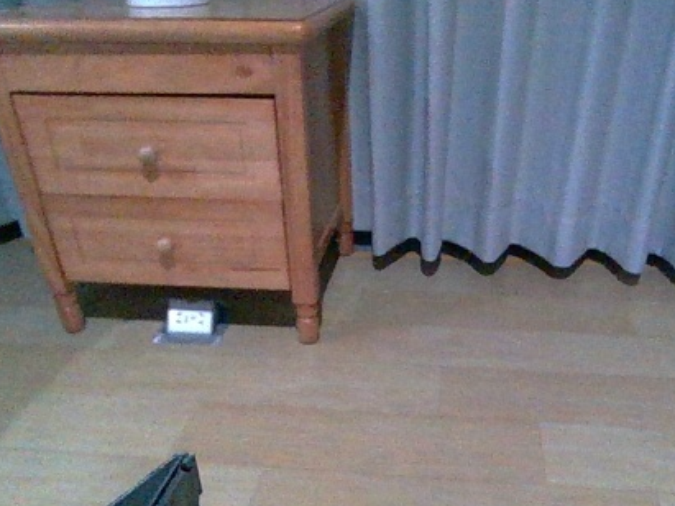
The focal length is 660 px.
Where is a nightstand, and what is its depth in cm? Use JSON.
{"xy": [174, 138], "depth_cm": 89.3}
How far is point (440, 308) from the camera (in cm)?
120.3
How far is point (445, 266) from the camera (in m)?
1.331
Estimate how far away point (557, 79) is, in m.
1.110
